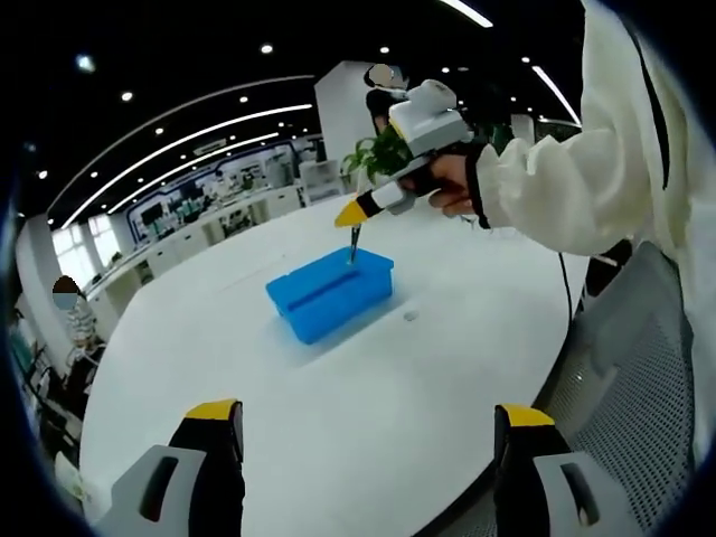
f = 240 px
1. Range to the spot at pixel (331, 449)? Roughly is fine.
approx. 17cm
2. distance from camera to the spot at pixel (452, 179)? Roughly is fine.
approx. 21cm
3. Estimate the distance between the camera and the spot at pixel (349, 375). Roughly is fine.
approx. 25cm
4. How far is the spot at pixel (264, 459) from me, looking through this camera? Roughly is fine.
approx. 17cm
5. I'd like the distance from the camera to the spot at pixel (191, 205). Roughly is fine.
approx. 382cm
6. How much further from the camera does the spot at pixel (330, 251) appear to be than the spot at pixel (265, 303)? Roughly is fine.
approx. 15cm
